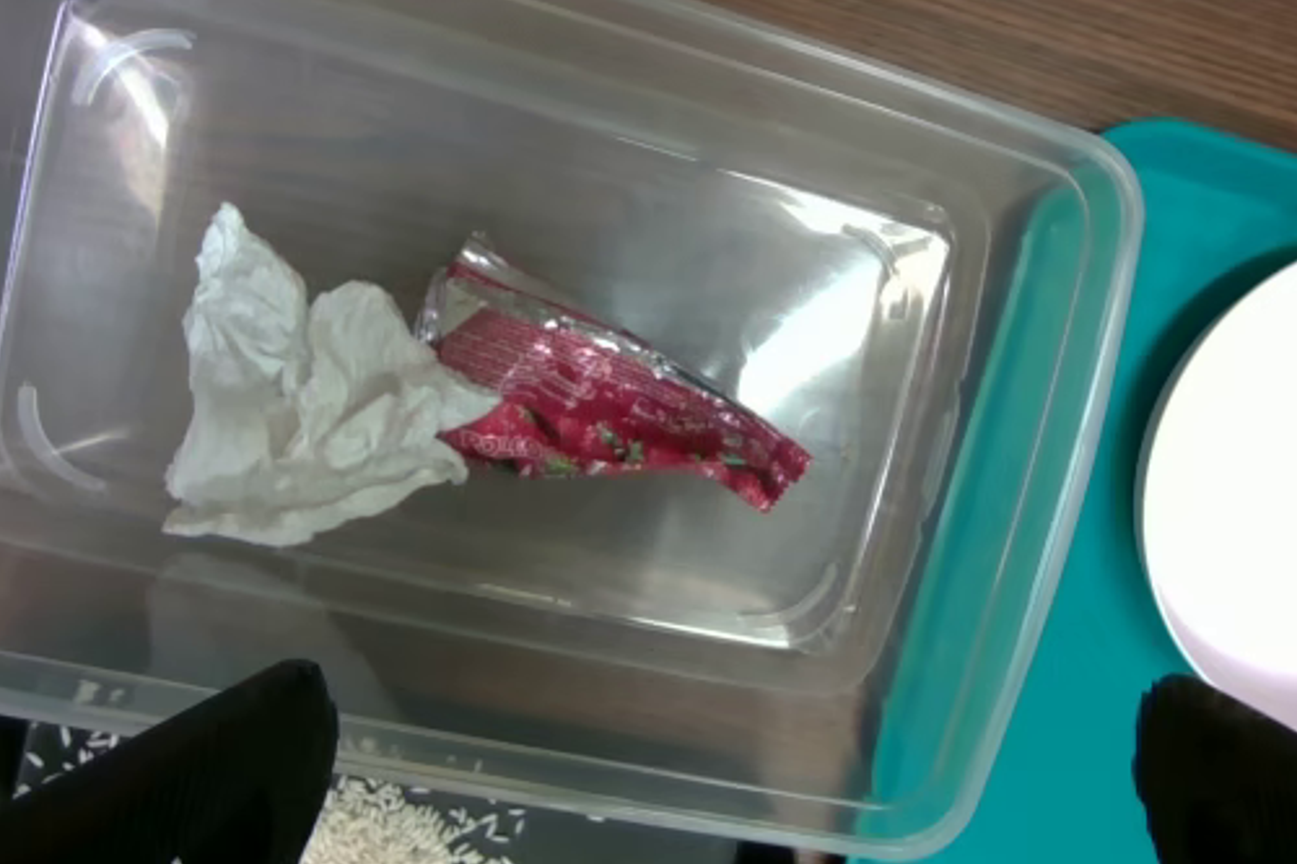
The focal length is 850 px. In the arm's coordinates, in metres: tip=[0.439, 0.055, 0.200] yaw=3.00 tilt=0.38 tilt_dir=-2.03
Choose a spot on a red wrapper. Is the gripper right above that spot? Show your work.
Red wrapper: at (621, 408)
Where the gripper would land: (666, 466)
Gap right in the image ≈ -0.014 m
Gap up in the image ≈ 0.018 m
Image right, in the arm's axes = (cos(yaw), sin(yaw)) = (cos(3.00), sin(3.00)) = (-0.990, 0.141)
Image up, in the arm's axes = (-sin(yaw), cos(yaw)) = (-0.141, -0.990)
Move = gap right · image right + gap up · image up = -0.014 · (-0.990, 0.141) + 0.018 · (-0.141, -0.990) = (0.011, -0.020) m
Target = tip + move = (0.439, 0.055) + (0.011, -0.020) = (0.450, 0.035) m
Length of the move = √(0.011² + (-0.020)²) = 0.023 m
Lined up (within 0.02 m)? 0.023 ≥ 0.02, so no
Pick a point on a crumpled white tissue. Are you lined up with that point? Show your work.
Crumpled white tissue: at (299, 408)
Where the gripper would land: (666, 466)
Gap right in the image ≈ -0.108 m
Gap up in the image ≈ 0.019 m
Image right, in the arm's axes = (cos(yaw), sin(yaw)) = (cos(3.00), sin(3.00)) = (-0.990, 0.141)
Image up, in the arm's axes = (-sin(yaw), cos(yaw)) = (-0.141, -0.990)
Move = gap right · image right + gap up · image up = -0.108 · (-0.990, 0.141) + 0.019 · (-0.141, -0.990) = (0.104, -0.034) m
Target = tip + move = (0.439, 0.055) + (0.104, -0.034) = (0.543, 0.021) m
Length of the move = √(0.104² + (-0.034)²) = 0.109 m
Lined up (within 0.02 m)? 0.109 ≥ 0.02, so no
